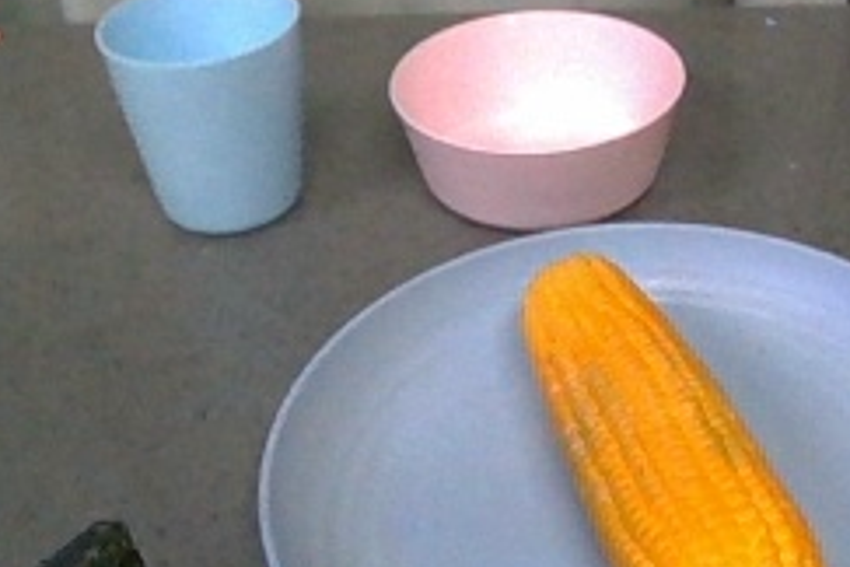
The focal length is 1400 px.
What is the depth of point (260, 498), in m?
0.387
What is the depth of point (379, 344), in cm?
45.0
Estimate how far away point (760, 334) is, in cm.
47.4
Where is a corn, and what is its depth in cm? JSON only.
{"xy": [666, 449], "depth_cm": 37.5}
